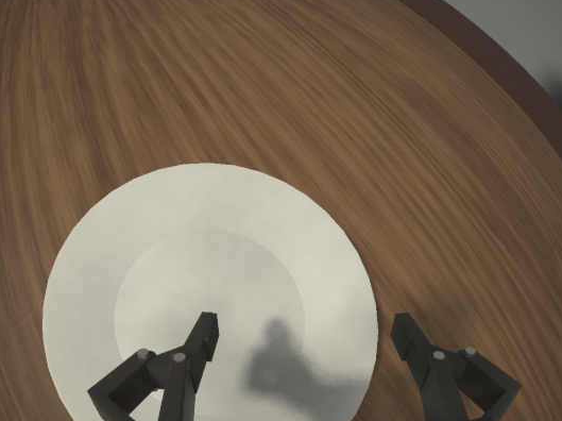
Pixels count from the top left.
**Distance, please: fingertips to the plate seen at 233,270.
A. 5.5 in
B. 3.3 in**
B. 3.3 in

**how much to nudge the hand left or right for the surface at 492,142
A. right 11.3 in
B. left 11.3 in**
A. right 11.3 in

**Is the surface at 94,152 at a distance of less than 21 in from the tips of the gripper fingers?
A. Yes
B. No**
A. Yes

